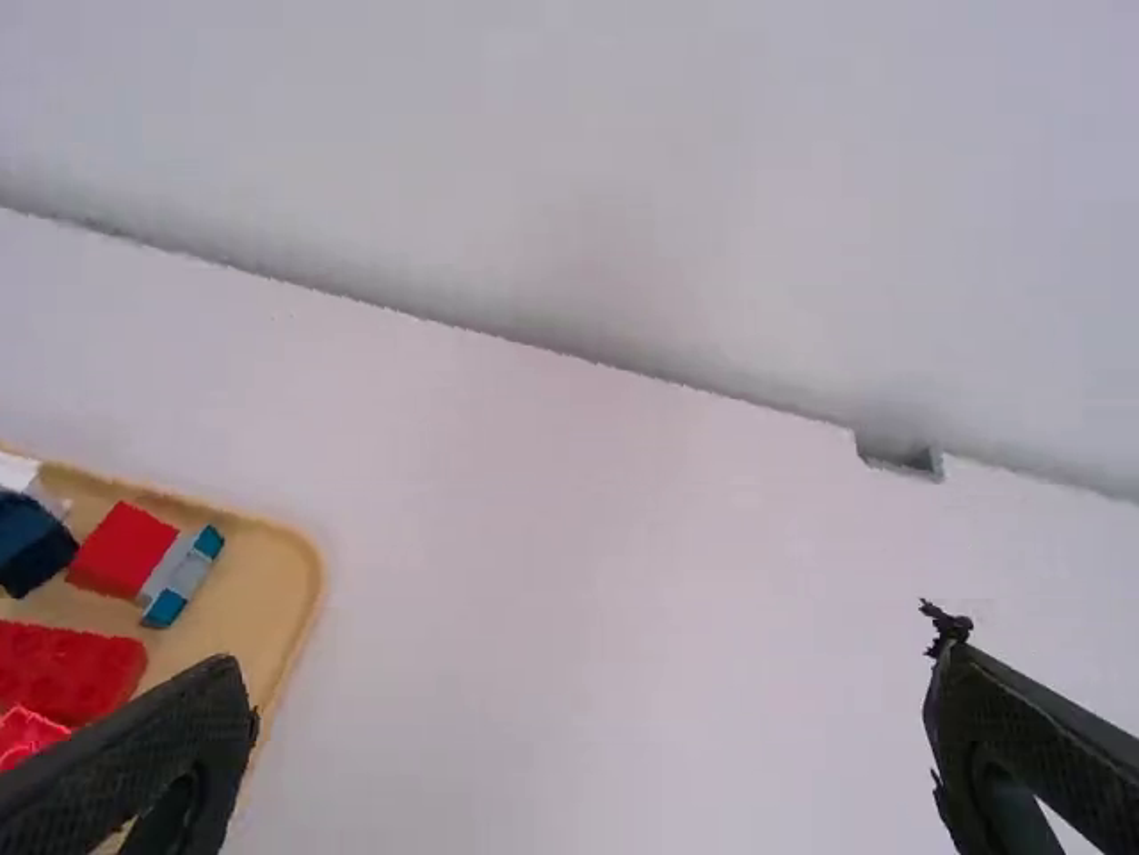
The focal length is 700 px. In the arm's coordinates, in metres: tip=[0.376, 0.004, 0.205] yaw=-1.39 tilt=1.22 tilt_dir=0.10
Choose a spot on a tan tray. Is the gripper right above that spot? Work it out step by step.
Tan tray: at (267, 579)
Where the gripper would land: below the picture
Error right in the picture ~ -0.107 m
Error up in the picture ~ 0.137 m
Picture right, in the arm's axes = (cos(yaw), sin(yaw)) = (cos(-1.39), sin(-1.39)) = (0.180, -0.984)
Picture up, in the arm's axes = (-sin(yaw), cos(yaw)) = (0.984, 0.180)
Move = error right * picture right + error up * picture up = -0.107 * (0.180, -0.984) + 0.137 * (0.984, 0.180) = (0.116, 0.130) m
Target = tip + move = (0.376, 0.004) + (0.116, 0.130) = (0.492, 0.134) m
Length of the move = sqrt(0.116**2 + 0.130**2) = 0.174 m
Lined up (within 0.02 m)? 0.174 >= 0.02, so no
